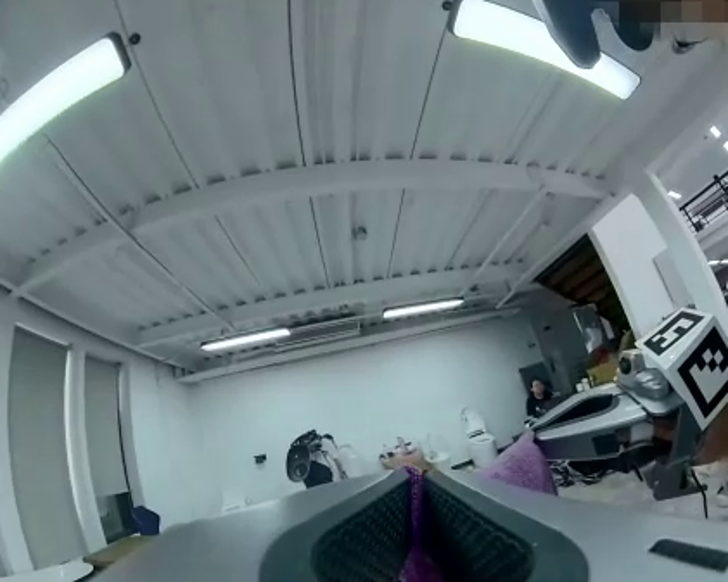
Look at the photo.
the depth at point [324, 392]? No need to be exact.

4.32 meters from the camera.

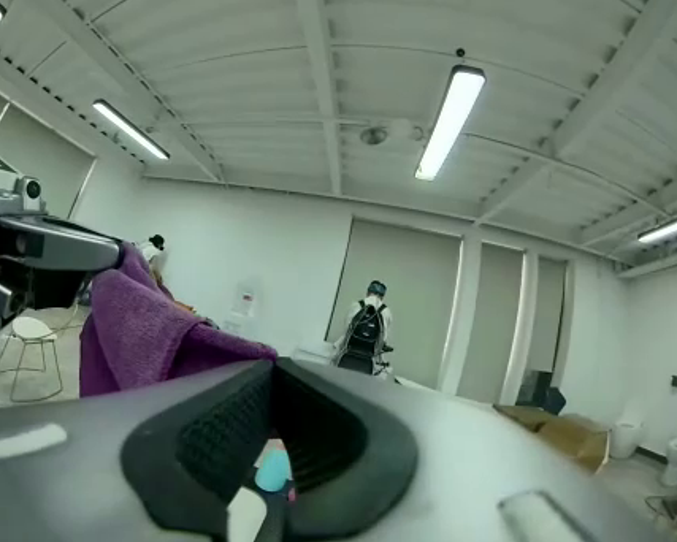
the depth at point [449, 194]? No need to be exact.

3.06 meters from the camera.

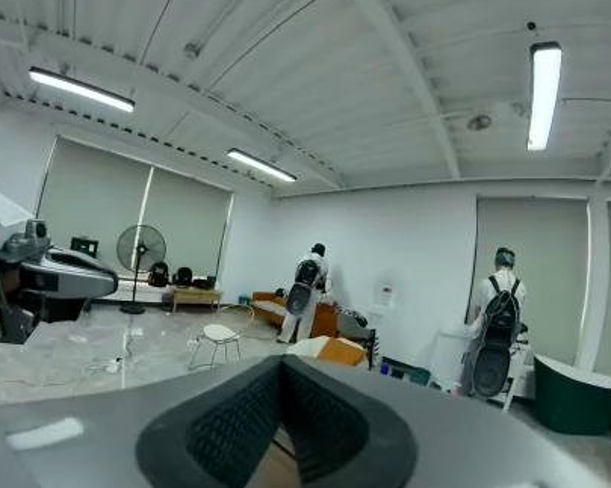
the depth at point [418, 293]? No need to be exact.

3.20 meters from the camera.

